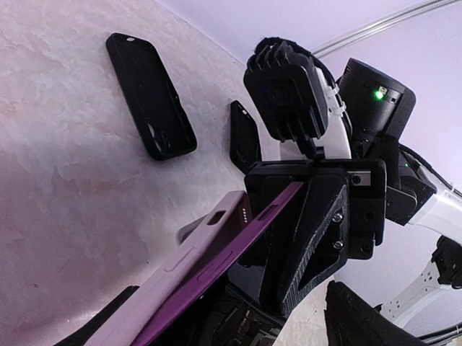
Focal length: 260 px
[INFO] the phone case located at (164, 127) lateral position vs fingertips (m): left by 0.071
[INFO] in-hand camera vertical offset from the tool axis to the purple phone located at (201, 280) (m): up by 0.025
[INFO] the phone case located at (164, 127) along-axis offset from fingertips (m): 0.190
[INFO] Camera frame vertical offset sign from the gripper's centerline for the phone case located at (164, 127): up
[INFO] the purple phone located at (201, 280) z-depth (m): 0.074
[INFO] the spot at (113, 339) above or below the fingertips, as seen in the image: below
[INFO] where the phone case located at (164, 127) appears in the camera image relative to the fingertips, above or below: above
